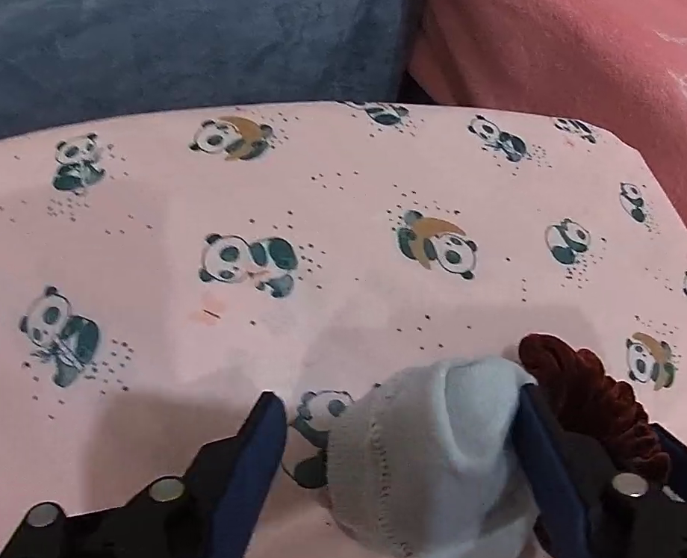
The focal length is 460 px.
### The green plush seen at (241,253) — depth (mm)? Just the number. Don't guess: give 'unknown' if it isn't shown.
unknown

